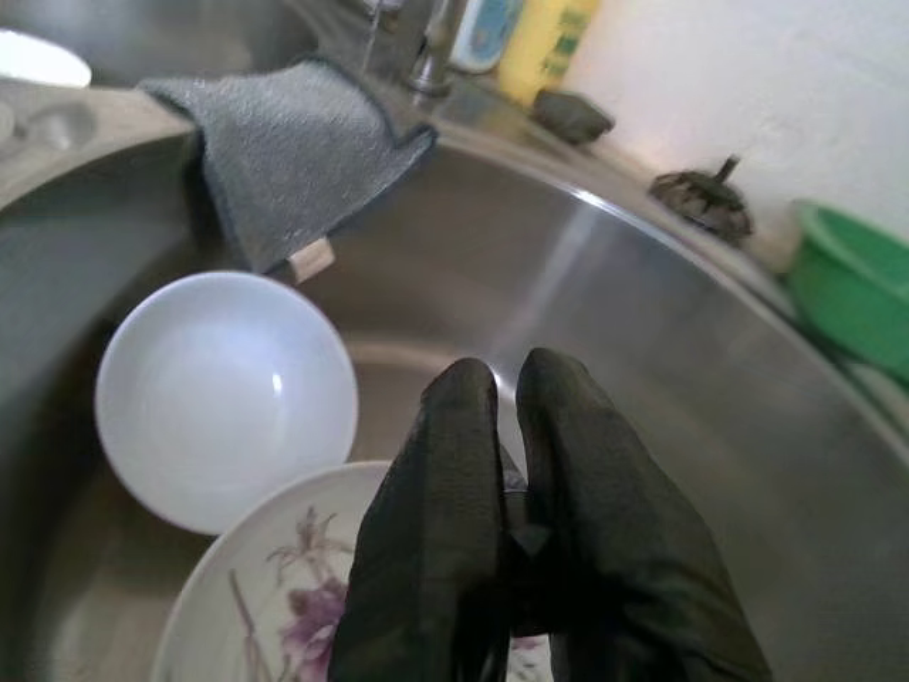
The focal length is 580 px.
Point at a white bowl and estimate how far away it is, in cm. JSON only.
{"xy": [227, 399], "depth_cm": 30.5}
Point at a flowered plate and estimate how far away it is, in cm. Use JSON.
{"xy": [270, 611], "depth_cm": 25.1}
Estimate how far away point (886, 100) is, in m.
0.346
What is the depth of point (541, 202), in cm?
36.7
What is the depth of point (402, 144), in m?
0.326
